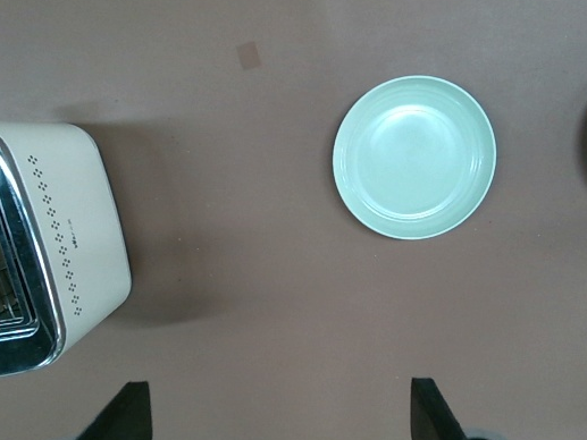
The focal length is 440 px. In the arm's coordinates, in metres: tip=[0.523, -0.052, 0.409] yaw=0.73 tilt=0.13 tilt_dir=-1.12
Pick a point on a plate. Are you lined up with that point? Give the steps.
Plate: at (414, 151)
Going straight down, the gripper lands at: (314, 204)
Offset right in the image ~ 0.127 m
Offset up in the image ~ 0.066 m
Image right, in the arm's axes = (cos(yaw), sin(yaw)) = (cos(0.73), sin(0.73)) = (0.745, 0.667)
Image up, in the arm's axes = (-sin(yaw), cos(yaw)) = (-0.667, 0.745)
Move = offset right * image right + offset up * image up = 0.127 * (0.745, 0.667) + 0.066 * (-0.667, 0.745) = (0.051, 0.134) m
Goal = tip + move = (0.523, -0.052) + (0.051, 0.134) = (0.574, 0.082) m
Length of the move = sqrt(0.051**2 + 0.134**2) = 0.143 m
Lined up (within 0.02 m)? 0.143 >= 0.02, so no
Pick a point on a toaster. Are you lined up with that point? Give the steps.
Toaster: at (36, 263)
Going straight down, the gripper lands at: (314, 204)
Offset right in the image ~ -0.254 m
Offset up in the image ~ -0.022 m
Image right, in the arm's axes = (cos(yaw), sin(yaw)) = (cos(0.73), sin(0.73)) = (0.745, 0.667)
Image up, in the arm's axes = (-sin(yaw), cos(yaw)) = (-0.667, 0.745)
Move = offset right * image right + offset up * image up = -0.254 * (0.745, 0.667) + (-0.022) * (-0.667, 0.745) = (-0.175, -0.186) m
Goal = tip + move = (0.523, -0.052) + (-0.175, -0.186) = (0.348, -0.238) m
Length of the move = sqrt((-0.175)**2 + (-0.186)**2) = 0.255 m
Lined up (within 0.02 m)? 0.255 >= 0.02, so no
